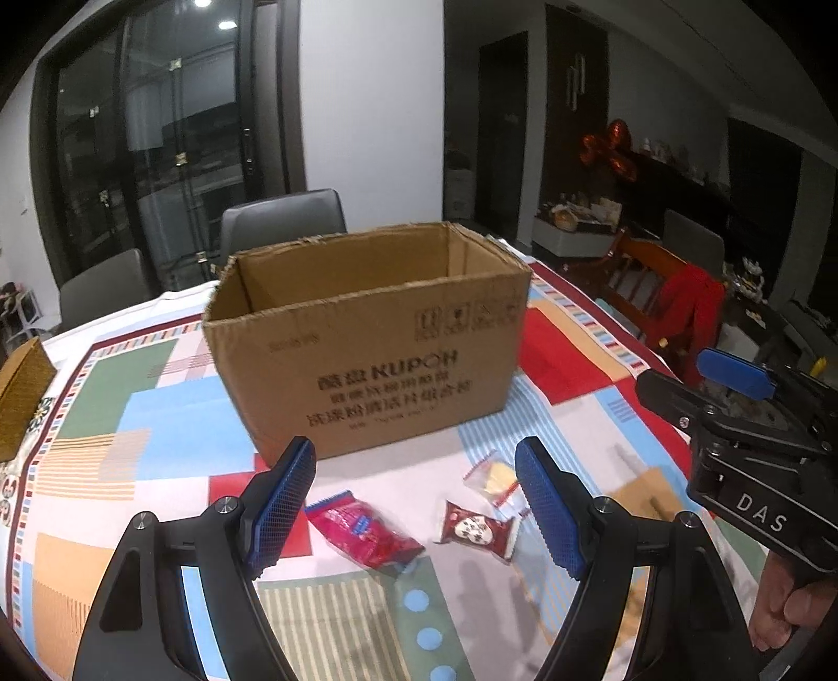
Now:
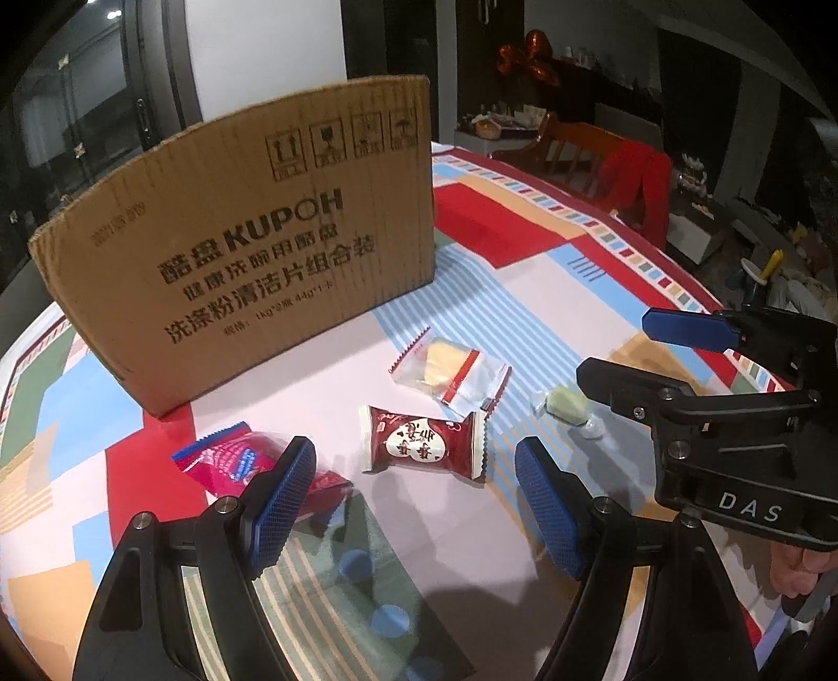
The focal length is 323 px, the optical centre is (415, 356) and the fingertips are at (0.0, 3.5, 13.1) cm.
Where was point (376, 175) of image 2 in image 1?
[484, 343]
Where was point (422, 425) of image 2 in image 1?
[480, 520]
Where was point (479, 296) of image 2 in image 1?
[534, 427]
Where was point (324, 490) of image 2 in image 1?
[406, 550]
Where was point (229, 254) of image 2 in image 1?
[371, 380]
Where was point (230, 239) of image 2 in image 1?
[375, 372]
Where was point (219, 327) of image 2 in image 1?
[347, 423]
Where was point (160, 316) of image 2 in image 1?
[306, 408]
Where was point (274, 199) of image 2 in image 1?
[411, 352]
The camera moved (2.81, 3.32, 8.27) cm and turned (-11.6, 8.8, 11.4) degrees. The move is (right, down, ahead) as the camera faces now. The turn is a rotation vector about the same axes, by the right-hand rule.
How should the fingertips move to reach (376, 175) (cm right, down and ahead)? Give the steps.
Match in image 1: (484, 343)
Lens distortion: too large to triangulate
Depth by eye ≈ 15.5 cm
Right of the camera ≈ -2.1 cm
Down from the camera ≈ -9.8 cm
From the fingertips = (right, down, depth) - fingertips = (-2.1, -9.8, 15.5) - (0.0, 3.5, 13.1) = (-2.1, -13.3, 2.4) cm
Is that point where the fingertips would close? no
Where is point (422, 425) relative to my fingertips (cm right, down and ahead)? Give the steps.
Match in image 1: (480, 520)
Lens distortion: too large to triangulate
Depth by eye ≈ 15.1 cm
Right of the camera = (x - centre x) · depth / focal length = (422 - 415) · 15.1 / 323 = 0.3 cm
Down from the camera = (y - centre y) · depth / focal length = (425 - 356) · 15.1 / 323 = 3.2 cm
From the fingertips = (right, down, depth) - fingertips = (0.3, 3.2, 15.1) - (0.0, 3.5, 13.1) = (0.3, -0.3, 2.0) cm
Is that point where the fingertips would close? no
